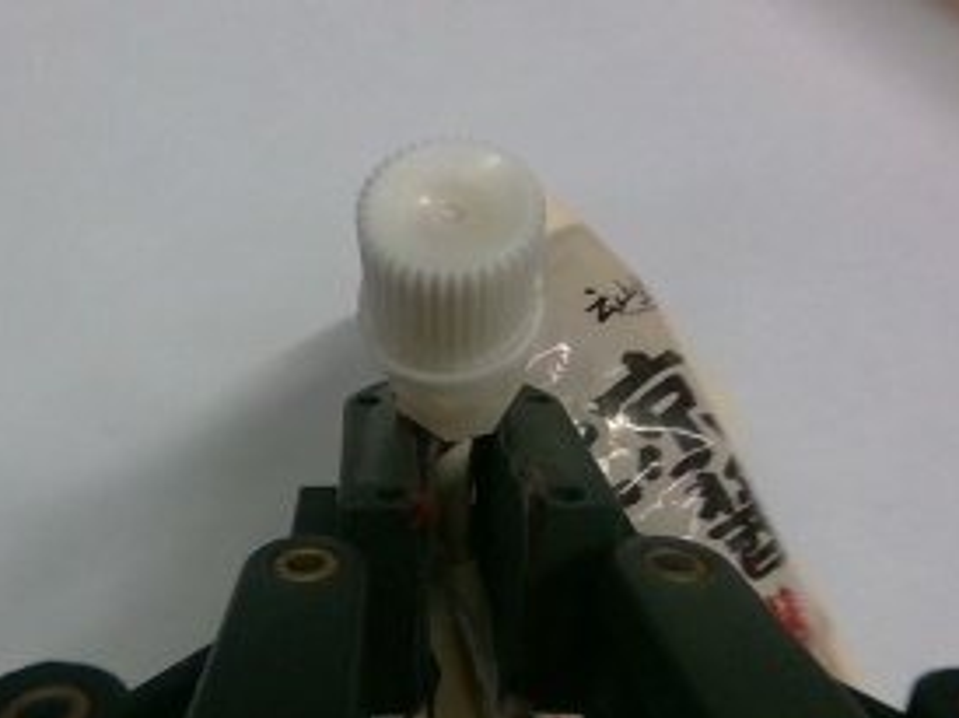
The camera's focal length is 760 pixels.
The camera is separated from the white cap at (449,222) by 3 in.
